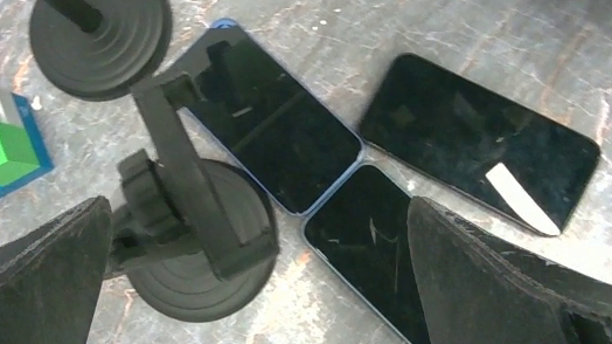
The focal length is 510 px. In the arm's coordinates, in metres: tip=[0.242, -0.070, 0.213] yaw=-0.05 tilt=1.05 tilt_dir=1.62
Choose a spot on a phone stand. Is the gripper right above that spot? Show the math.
Phone stand: at (103, 19)
Going straight down, the gripper lands at: (315, 216)
Offset right in the image ≈ -0.153 m
Offset up in the image ≈ 0.147 m
Image right, in the arm's axes = (cos(yaw), sin(yaw)) = (cos(-0.05), sin(-0.05)) = (0.999, -0.050)
Image up, in the arm's axes = (-sin(yaw), cos(yaw)) = (0.050, 0.999)
Move = offset right × image right + offset up × image up = -0.153 × (0.999, -0.050) + 0.147 × (0.050, 0.999) = (-0.145, 0.155) m
Target = tip + move = (0.242, -0.070) + (-0.145, 0.155) = (0.097, 0.085) m
Distance to move = √((-0.145)² + 0.155²) = 0.212 m
Lined up (within 0.02 m)? 0.212 ≥ 0.02, so no
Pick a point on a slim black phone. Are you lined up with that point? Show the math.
Slim black phone: at (356, 225)
Going straight down, the gripper lands at: (315, 216)
Offset right in the image ≈ 0.028 m
Offset up in the image ≈ -0.006 m
Image right, in the arm's axes = (cos(yaw), sin(yaw)) = (cos(-0.05), sin(-0.05)) = (0.999, -0.050)
Image up, in the arm's axes = (-sin(yaw), cos(yaw)) = (0.050, 0.999)
Move = offset right × image right + offset up × image up = 0.028 × (0.999, -0.050) + (-0.006) × (0.050, 0.999) = (0.028, -0.007) m
Target = tip + move = (0.242, -0.070) + (0.028, -0.007) = (0.270, -0.077) m
Distance to move = √(0.028² + (-0.007)²) = 0.029 m
Lined up (within 0.02 m)? 0.029 ≥ 0.02, so no
